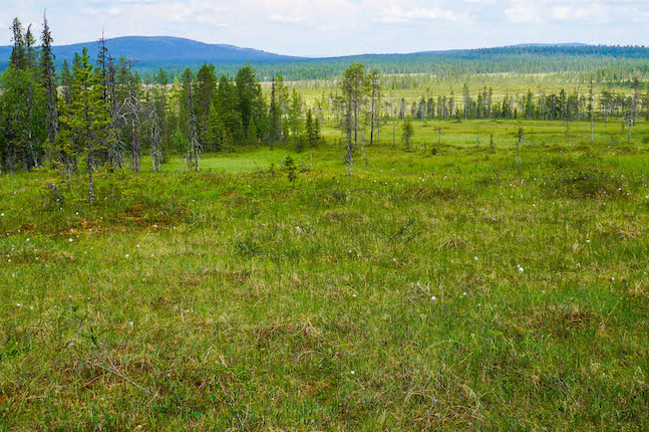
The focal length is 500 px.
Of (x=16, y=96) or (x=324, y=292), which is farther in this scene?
(x=16, y=96)

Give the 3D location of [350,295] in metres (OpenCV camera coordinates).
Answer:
(0.47, 1.36, 8.79)

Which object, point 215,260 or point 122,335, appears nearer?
point 122,335

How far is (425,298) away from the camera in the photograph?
27.9 feet

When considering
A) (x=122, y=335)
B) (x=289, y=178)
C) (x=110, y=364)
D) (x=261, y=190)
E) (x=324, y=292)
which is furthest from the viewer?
(x=289, y=178)

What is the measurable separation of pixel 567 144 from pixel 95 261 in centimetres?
6858

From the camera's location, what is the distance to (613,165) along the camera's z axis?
89.2ft

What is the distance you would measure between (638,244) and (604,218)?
2542 millimetres

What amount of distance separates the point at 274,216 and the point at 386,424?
36.1 ft

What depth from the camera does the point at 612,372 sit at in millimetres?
5813

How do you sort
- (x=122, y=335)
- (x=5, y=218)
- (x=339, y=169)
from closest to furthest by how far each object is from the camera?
(x=122, y=335)
(x=5, y=218)
(x=339, y=169)

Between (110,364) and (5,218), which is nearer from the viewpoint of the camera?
(110,364)

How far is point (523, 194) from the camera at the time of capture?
17682 millimetres

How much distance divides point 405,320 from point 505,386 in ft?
6.84

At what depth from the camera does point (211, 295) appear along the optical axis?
9.07 meters

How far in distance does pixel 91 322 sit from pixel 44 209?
1054 cm

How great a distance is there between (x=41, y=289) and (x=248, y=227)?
5819 mm

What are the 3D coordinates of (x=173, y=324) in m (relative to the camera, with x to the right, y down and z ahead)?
(-2.22, 1.58, 7.84)

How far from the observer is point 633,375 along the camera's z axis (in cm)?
571

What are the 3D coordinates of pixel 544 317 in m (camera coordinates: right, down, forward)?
(3.30, 1.52, 7.45)

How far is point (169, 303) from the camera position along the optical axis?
8.73 meters

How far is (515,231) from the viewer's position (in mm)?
12795

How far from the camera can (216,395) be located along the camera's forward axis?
5.88 metres
